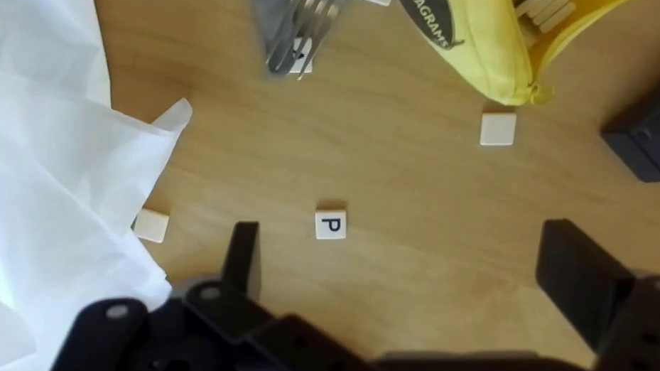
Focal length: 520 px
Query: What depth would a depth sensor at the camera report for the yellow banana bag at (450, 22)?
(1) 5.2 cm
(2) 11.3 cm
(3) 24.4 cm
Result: (3) 24.4 cm
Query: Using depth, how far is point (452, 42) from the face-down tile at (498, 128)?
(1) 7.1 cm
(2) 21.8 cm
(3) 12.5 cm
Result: (1) 7.1 cm
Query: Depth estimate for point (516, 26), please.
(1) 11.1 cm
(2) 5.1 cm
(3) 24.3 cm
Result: (3) 24.3 cm
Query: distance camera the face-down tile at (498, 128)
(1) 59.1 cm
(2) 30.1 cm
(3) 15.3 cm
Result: (2) 30.1 cm
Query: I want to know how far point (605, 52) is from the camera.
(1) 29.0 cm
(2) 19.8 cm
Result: (1) 29.0 cm
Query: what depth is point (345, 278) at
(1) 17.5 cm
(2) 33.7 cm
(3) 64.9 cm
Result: (2) 33.7 cm
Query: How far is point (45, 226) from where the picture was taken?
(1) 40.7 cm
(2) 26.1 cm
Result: (2) 26.1 cm
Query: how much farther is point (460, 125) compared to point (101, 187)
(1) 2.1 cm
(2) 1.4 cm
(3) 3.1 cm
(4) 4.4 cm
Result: (4) 4.4 cm
